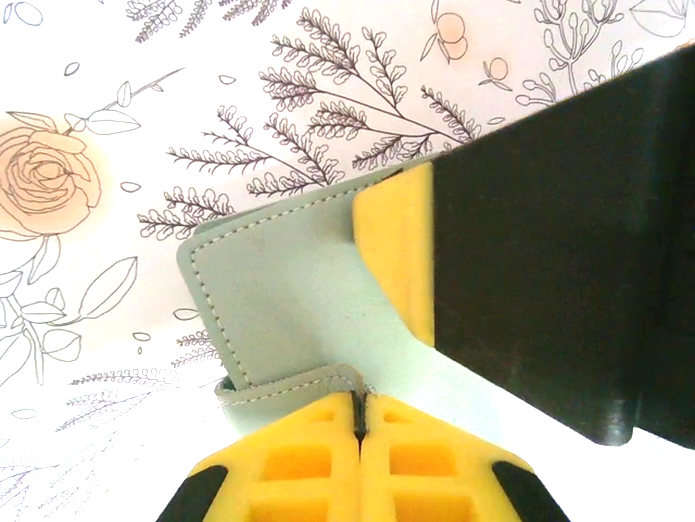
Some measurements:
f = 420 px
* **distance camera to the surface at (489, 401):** 108 millimeters.
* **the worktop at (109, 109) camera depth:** 105 millimeters.
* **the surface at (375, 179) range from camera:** 115 millimeters.
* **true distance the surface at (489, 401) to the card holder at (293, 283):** 59 millimeters.
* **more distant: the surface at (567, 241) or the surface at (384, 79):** The surface at (384, 79).
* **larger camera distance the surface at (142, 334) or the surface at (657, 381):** The surface at (142, 334).
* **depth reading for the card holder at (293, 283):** 96 millimeters.
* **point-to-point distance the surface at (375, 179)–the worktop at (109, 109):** 70 millimeters.
